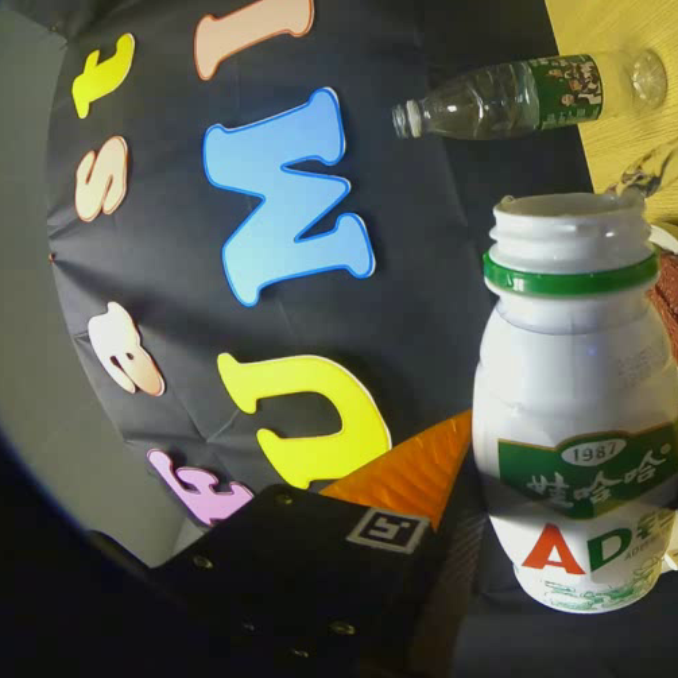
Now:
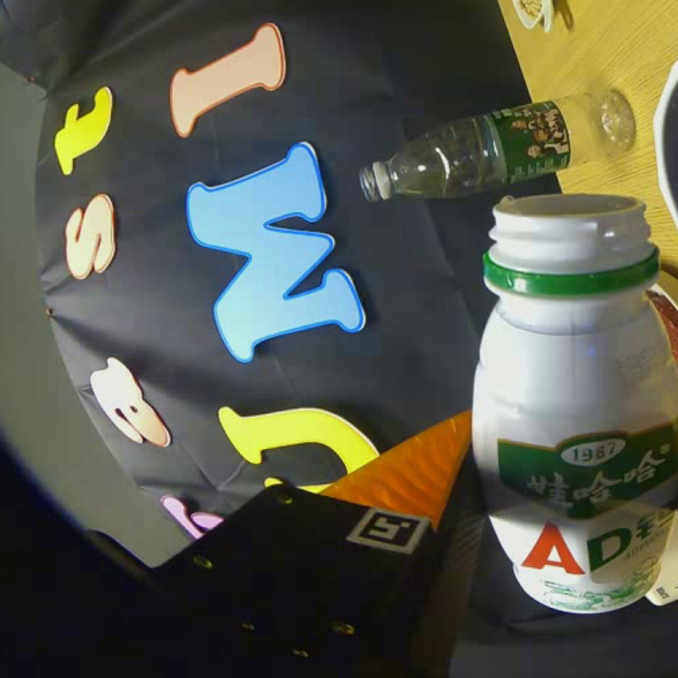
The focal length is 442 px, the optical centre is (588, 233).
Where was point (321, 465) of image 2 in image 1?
[316, 414]
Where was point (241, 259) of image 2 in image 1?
[255, 200]
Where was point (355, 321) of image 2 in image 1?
[364, 266]
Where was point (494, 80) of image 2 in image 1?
[522, 36]
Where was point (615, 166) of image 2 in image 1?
[643, 123]
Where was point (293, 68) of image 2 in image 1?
[321, 16]
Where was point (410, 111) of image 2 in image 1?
[438, 61]
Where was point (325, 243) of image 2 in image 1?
[341, 186]
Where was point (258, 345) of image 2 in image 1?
[263, 289]
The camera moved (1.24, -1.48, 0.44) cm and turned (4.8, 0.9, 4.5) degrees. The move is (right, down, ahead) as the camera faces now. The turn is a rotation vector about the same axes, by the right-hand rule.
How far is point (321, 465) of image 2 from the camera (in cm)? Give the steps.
Match in image 1: (316, 414)
Lens distortion: too large to triangulate
Depth ≈ 55.2 cm
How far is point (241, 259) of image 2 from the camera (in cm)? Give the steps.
Match in image 1: (255, 200)
Lens distortion: too large to triangulate
Depth ≈ 57.7 cm
